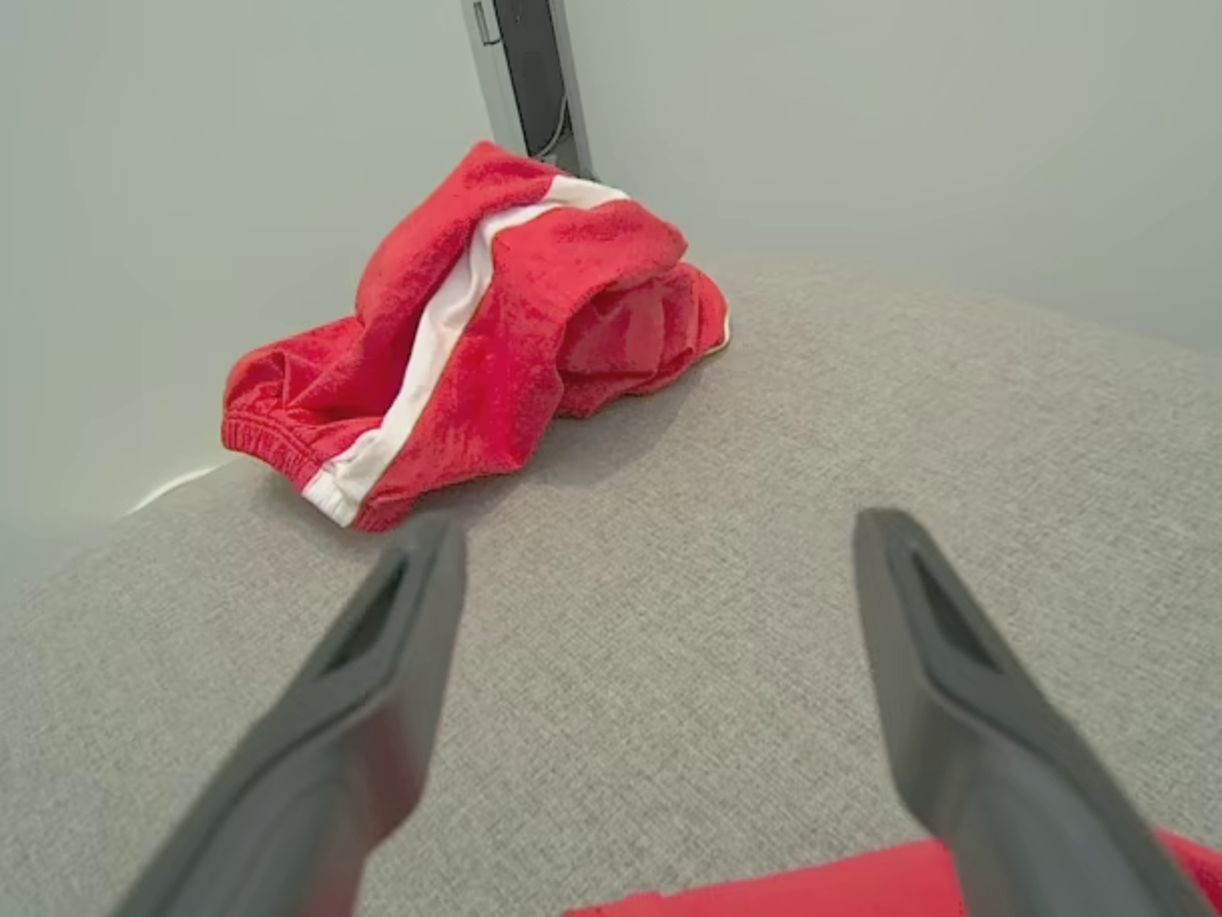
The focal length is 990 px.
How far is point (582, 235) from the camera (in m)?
0.364
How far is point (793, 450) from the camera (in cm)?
36.4
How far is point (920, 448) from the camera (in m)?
0.352
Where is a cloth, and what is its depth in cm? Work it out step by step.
Position in the image: (536, 312)
Opposite edges: (313, 503), (643, 206)
Size in the image = √((643 - 313)² + (503 - 206)²) = 444 px
Physical size ≈ 16.7 cm
Distance from the camera = focal length · physical size / size in the image = 990 · 16.7 / 444 = 37.2 cm
